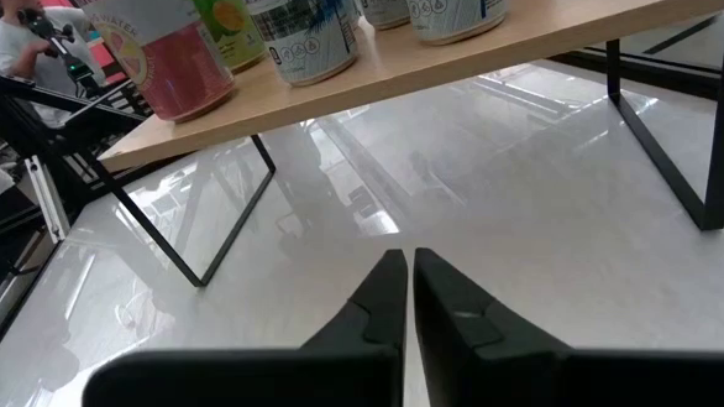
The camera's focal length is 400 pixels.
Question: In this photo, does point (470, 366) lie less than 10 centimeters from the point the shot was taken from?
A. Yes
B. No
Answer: A. Yes

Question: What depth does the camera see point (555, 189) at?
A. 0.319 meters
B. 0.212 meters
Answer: A. 0.319 meters

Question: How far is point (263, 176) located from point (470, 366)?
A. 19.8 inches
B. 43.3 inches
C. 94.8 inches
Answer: A. 19.8 inches

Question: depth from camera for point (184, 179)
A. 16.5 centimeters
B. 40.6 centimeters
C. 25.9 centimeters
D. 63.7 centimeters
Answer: D. 63.7 centimeters

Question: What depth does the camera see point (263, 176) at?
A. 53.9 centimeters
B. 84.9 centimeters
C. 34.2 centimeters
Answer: A. 53.9 centimeters

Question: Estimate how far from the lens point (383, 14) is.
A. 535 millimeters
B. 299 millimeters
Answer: B. 299 millimeters

